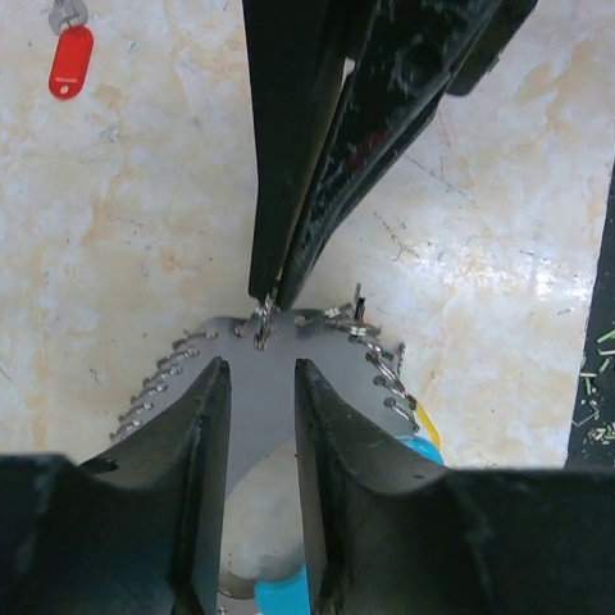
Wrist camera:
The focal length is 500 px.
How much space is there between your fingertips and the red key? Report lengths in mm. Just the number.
264
